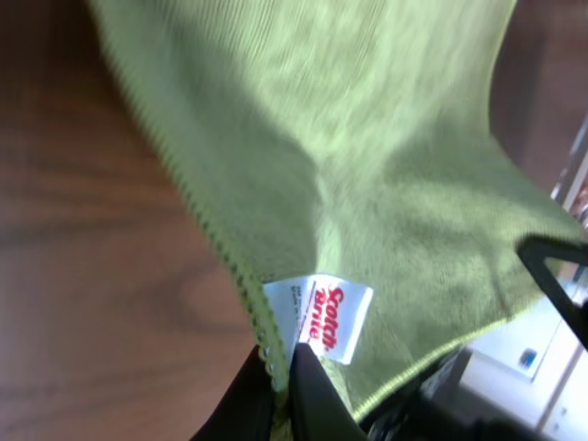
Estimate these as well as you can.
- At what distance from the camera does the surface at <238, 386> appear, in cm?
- around 7.0 centimetres
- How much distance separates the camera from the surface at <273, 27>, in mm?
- around 155 millimetres
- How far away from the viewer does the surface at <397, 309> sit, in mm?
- around 225 millimetres
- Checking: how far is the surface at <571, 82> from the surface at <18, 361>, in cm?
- around 74.0 centimetres
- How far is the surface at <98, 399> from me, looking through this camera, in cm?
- around 16.8 centimetres
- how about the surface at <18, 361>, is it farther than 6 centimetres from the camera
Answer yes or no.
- yes
